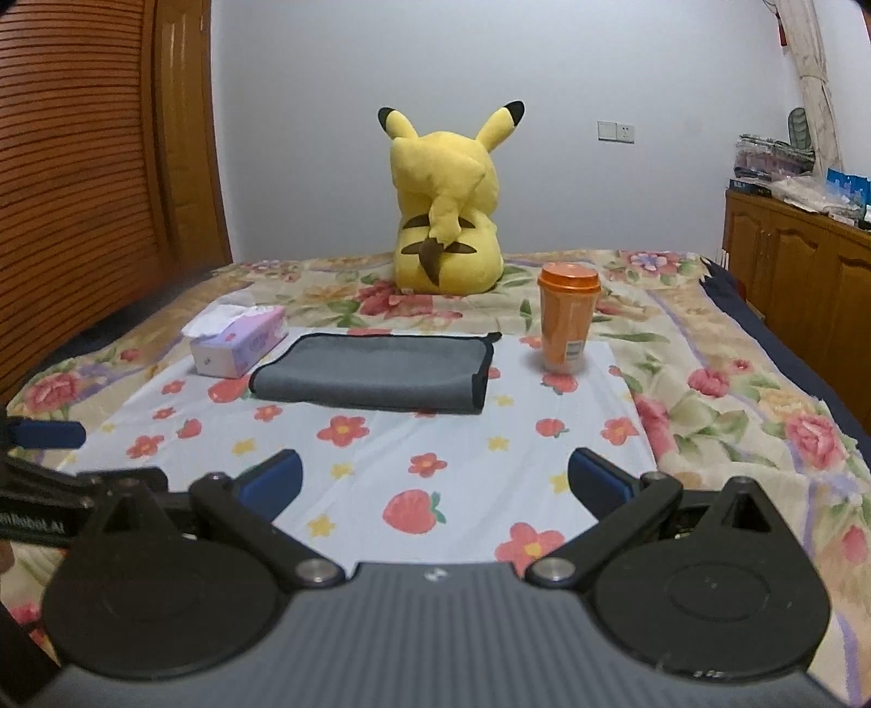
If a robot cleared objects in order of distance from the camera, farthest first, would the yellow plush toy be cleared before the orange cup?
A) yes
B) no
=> A
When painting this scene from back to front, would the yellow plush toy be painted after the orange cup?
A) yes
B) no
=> B
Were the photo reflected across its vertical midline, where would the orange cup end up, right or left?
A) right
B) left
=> B
